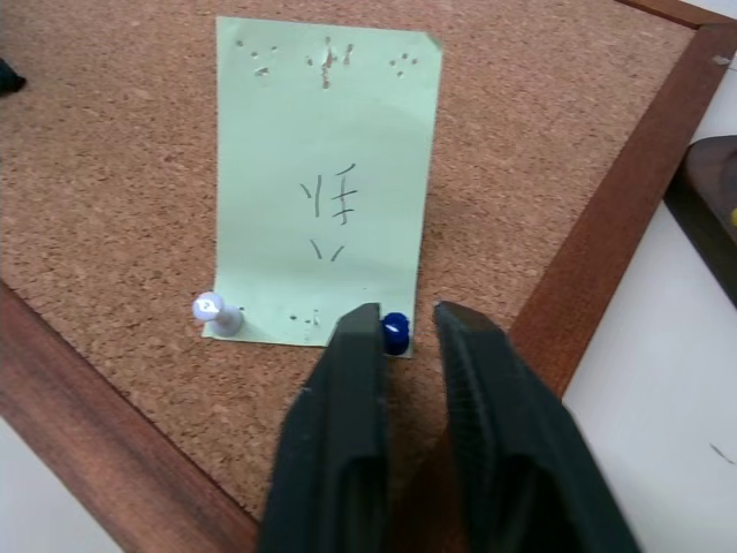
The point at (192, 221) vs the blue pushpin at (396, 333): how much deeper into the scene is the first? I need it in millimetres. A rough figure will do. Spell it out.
Twenty-two millimetres.
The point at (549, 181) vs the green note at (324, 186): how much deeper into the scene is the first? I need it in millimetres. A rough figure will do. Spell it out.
Thirty-five millimetres.
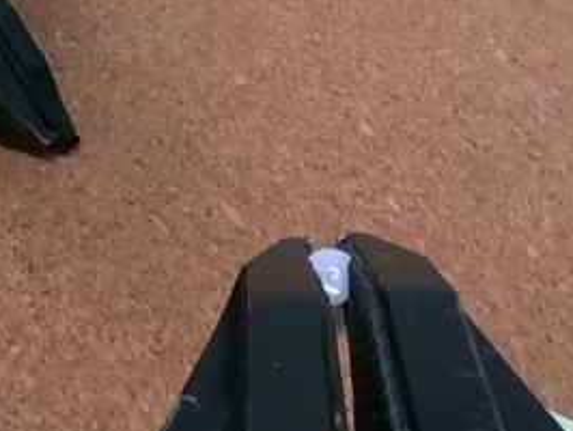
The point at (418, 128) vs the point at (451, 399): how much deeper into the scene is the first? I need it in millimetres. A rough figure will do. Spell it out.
One hundred fifty-eight millimetres.
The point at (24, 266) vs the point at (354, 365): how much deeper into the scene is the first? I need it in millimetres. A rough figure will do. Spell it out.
Ninety millimetres.
